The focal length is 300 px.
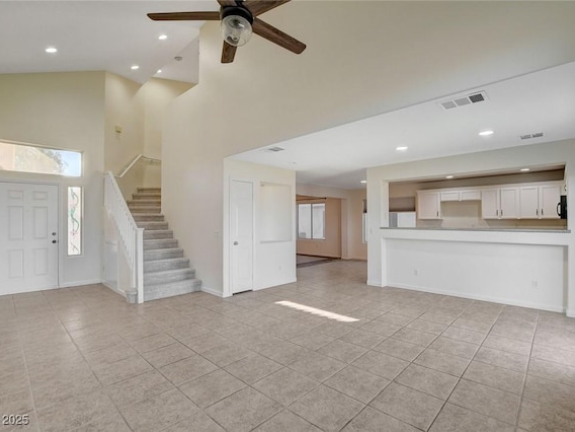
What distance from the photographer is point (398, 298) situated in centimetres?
527

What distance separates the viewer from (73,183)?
6693 millimetres

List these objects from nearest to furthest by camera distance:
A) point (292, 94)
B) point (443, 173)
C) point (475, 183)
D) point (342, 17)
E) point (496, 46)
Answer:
point (496, 46) → point (342, 17) → point (292, 94) → point (443, 173) → point (475, 183)

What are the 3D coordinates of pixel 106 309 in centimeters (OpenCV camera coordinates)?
(-285, 148, 484)

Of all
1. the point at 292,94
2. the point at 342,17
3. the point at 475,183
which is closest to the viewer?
the point at 342,17

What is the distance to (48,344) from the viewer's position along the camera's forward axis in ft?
11.6

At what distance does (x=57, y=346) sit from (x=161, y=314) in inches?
51.1

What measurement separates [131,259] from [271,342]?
3.29 m

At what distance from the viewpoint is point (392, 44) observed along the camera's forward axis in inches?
125

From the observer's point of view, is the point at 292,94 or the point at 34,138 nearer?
the point at 292,94

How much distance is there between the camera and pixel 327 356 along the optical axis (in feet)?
10.1

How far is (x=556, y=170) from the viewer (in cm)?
595

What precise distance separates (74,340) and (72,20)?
4787 millimetres

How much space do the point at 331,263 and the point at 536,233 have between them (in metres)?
6.01

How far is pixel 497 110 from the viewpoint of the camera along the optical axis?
3105 mm

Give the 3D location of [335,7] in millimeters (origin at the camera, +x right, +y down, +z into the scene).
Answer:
(594, -2548, 3669)

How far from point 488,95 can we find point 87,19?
5885mm

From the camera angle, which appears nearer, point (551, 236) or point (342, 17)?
point (342, 17)

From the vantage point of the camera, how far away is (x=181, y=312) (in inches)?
183

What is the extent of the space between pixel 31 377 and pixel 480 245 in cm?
617

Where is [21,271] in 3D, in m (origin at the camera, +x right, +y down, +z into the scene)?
(-5.17, 1.08, 6.00)

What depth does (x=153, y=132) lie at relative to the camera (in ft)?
28.0

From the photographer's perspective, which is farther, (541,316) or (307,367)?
(541,316)
